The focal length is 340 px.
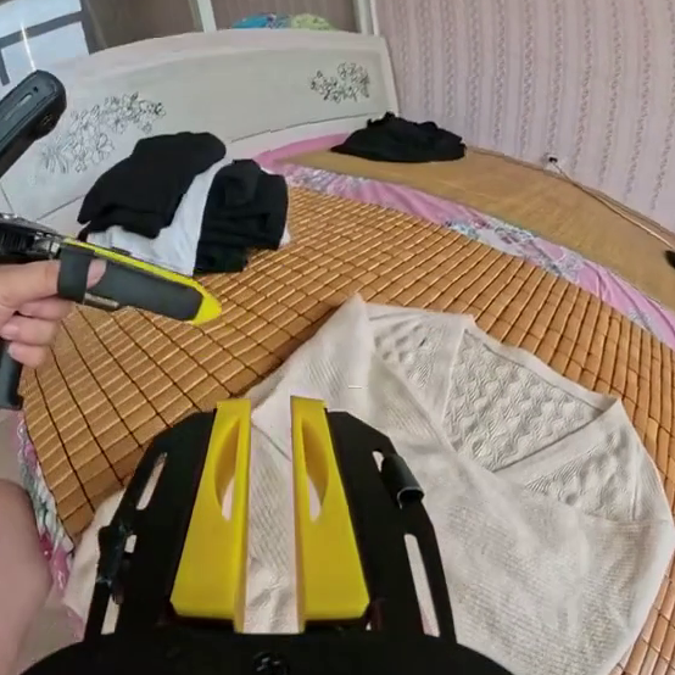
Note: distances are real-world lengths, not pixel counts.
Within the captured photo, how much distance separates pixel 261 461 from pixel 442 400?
22.6cm

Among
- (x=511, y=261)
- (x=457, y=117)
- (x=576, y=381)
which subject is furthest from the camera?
(x=457, y=117)

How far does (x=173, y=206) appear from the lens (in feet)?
1.729

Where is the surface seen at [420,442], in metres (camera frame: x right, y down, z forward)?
(0.088, 0.105, 0.339)

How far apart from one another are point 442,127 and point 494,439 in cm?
184.2

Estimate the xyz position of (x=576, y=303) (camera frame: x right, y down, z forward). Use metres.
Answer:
(0.459, -0.081, 0.584)

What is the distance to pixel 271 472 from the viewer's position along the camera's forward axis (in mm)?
315

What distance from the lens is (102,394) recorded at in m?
0.397

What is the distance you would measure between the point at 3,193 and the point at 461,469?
4.203 ft

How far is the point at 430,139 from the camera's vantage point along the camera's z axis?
1.391 metres

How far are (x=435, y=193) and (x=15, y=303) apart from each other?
1.054m

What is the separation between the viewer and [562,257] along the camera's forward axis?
2.395 feet

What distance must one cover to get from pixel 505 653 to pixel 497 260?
0.675m

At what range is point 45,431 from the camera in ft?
1.126

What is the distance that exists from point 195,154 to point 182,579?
728 millimetres

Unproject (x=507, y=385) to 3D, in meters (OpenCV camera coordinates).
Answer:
(0.224, 0.055, 0.424)

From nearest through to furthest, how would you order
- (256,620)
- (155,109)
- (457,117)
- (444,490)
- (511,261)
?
1. (256,620)
2. (444,490)
3. (511,261)
4. (155,109)
5. (457,117)

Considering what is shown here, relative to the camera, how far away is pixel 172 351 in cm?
45.8

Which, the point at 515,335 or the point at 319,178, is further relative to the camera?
the point at 319,178

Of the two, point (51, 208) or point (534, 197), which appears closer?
point (51, 208)

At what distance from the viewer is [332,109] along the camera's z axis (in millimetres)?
1451

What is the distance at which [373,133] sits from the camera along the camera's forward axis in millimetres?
1378
